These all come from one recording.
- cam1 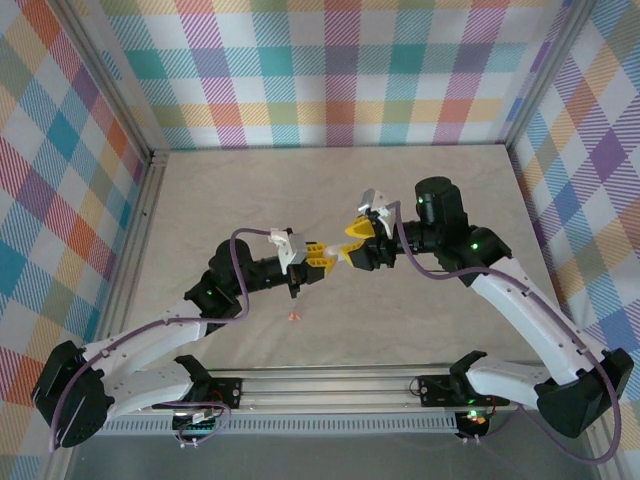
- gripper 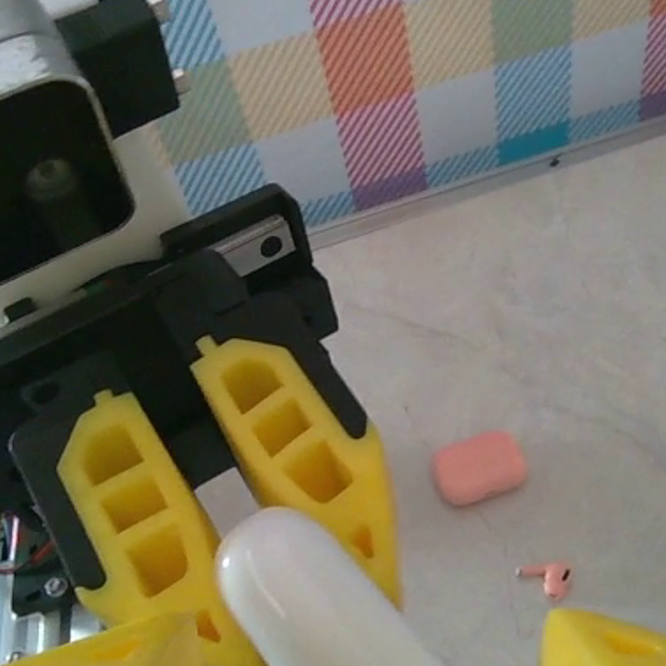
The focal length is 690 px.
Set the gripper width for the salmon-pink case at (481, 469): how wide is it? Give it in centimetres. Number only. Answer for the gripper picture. 4
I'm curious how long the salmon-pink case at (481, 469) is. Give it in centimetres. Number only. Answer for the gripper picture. 6
